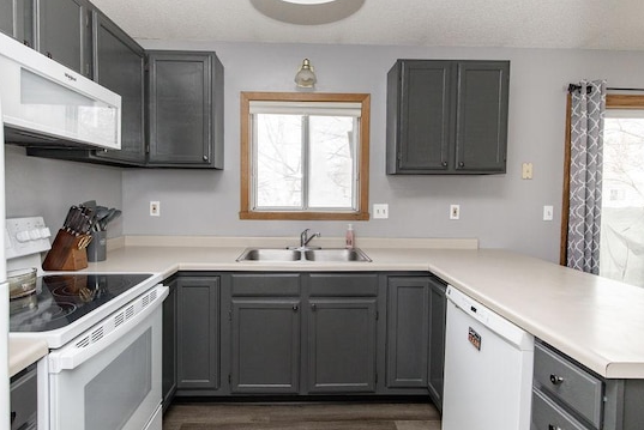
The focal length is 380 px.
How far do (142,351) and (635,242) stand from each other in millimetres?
3543

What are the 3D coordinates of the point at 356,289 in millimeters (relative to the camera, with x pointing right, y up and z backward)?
(205, -443, -2283)

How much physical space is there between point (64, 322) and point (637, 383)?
1.62 metres

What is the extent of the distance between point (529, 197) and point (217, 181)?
7.74 feet

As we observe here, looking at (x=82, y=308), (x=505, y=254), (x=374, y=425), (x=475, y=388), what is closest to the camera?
(x=82, y=308)

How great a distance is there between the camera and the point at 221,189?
9.21 feet

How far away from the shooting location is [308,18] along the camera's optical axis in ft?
8.17

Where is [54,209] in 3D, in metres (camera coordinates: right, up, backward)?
(-1.45, 0.03, -2.01)

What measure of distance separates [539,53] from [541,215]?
121 centimetres

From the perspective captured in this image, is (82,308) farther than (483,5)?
No

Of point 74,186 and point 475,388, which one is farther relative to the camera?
point 74,186

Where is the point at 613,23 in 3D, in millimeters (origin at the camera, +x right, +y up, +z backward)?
(1961, 1295, -2586)

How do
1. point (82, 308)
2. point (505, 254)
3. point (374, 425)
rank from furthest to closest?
point (505, 254)
point (374, 425)
point (82, 308)

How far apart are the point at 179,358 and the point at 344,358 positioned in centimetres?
98

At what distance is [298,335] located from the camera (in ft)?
7.46

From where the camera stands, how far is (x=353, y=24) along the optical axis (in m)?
2.55

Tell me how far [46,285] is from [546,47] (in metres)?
3.48

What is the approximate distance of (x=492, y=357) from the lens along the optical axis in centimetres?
149

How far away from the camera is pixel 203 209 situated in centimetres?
281

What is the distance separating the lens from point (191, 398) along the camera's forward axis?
7.64 ft

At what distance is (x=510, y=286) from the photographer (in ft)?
5.67

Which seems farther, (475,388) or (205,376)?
(205,376)

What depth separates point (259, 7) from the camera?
2396 millimetres
